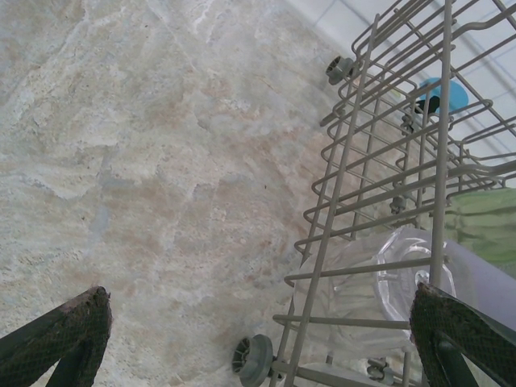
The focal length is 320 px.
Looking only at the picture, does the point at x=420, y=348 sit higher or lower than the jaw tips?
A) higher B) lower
B
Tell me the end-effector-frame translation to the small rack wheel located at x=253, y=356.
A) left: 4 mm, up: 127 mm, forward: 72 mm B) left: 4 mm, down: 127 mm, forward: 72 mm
B
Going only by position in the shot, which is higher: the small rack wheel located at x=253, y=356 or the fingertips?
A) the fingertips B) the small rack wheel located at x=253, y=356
A
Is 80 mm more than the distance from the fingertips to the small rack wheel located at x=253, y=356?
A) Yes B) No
B
